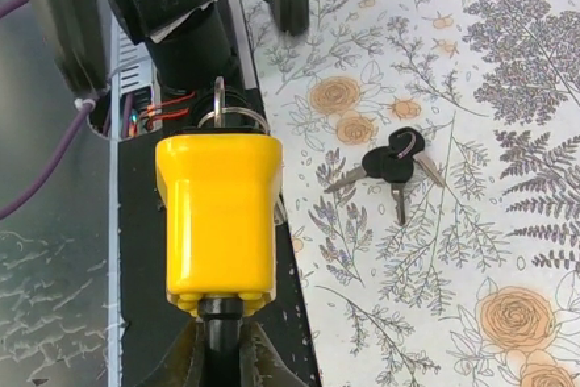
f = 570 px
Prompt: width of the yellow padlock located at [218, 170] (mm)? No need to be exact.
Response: 22 mm.

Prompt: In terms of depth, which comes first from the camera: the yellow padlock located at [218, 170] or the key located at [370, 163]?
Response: The yellow padlock.

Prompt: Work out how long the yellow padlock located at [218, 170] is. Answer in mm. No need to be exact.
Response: 34 mm.

